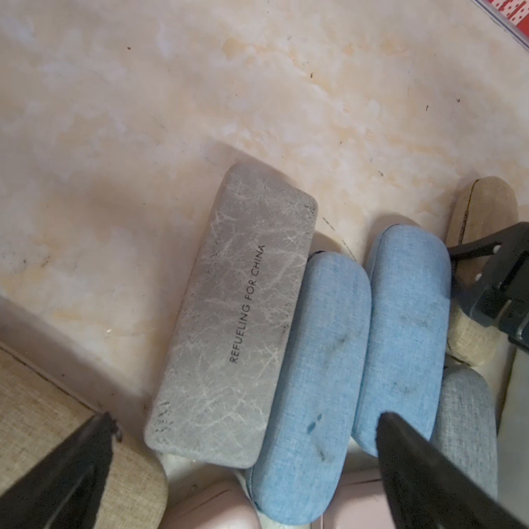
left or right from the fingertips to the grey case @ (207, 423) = left
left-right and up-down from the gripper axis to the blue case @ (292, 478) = 29 millimetres to the right, 90 millimetres down
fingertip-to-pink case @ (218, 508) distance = 102 millimetres
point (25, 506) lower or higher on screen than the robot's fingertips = lower
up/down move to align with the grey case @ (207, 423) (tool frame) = 54 millimetres down
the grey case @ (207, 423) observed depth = 157 millimetres
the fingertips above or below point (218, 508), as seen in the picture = above
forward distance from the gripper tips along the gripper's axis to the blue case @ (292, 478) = 36 millimetres
